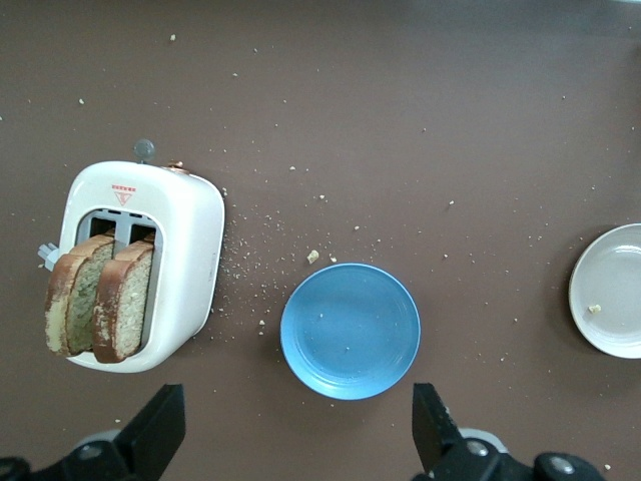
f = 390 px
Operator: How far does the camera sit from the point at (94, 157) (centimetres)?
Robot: 54.0 cm
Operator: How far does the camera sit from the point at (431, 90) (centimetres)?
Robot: 54.6 cm
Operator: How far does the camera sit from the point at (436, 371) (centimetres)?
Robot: 57.9 cm
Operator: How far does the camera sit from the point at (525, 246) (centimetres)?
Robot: 56.6 cm
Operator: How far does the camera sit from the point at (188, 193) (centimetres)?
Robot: 41.5 cm
